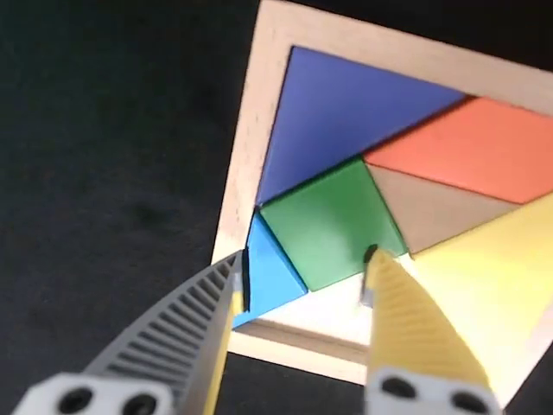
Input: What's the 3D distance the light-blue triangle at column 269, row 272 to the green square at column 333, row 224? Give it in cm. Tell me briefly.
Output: Roughly 2.8 cm in a straight line.
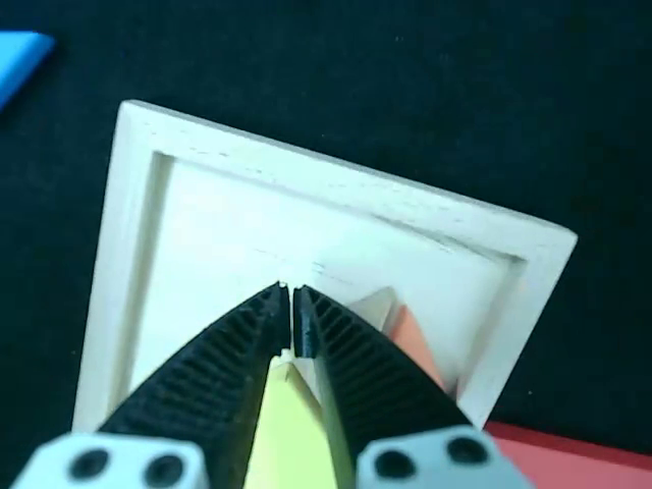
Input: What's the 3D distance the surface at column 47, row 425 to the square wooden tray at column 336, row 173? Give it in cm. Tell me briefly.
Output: Roughly 13.4 cm in a straight line.
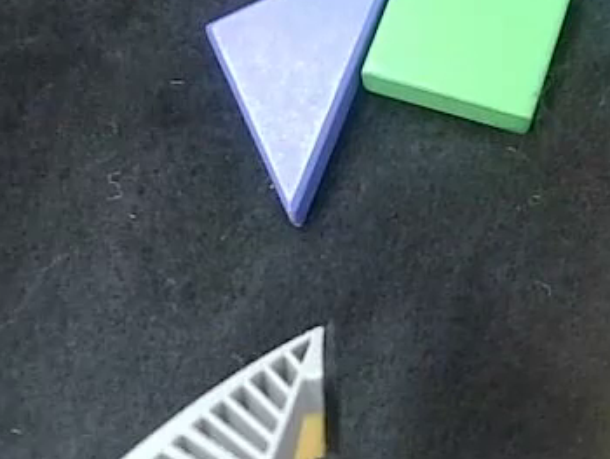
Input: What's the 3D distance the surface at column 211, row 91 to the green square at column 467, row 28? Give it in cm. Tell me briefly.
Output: Roughly 5.8 cm in a straight line.
